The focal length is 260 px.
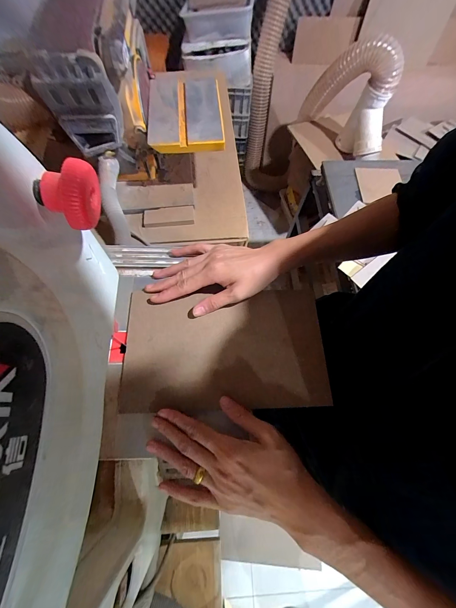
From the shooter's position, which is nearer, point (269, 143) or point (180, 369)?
point (180, 369)

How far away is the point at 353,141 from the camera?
1.268 meters

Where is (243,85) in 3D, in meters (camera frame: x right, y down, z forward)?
(0.080, -1.131, 1.333)

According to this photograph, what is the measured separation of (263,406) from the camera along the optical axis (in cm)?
30.3

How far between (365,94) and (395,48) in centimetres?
16.2

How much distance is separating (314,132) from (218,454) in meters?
1.556

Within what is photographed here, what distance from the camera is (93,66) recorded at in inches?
16.09

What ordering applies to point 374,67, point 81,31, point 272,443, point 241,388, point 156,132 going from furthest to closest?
point 374,67 → point 156,132 → point 81,31 → point 241,388 → point 272,443

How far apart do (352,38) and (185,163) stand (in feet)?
5.452

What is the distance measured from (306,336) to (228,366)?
11.0 centimetres

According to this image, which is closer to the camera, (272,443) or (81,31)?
(272,443)

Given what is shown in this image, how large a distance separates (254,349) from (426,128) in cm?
200.1

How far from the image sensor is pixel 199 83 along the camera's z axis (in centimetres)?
59.9

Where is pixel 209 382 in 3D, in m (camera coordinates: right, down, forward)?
(-0.022, 0.095, 0.311)

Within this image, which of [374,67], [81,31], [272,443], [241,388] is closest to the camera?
[272,443]

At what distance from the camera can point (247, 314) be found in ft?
1.114

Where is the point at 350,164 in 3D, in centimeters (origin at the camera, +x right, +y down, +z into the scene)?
(42.9, -48.8, 90.3)

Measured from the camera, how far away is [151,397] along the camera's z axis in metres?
0.298

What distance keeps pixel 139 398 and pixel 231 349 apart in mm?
122

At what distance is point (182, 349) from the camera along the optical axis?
0.326 metres

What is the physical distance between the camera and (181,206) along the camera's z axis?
611 mm

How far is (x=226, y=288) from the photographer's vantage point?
336 mm

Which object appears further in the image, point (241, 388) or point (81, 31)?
point (81, 31)
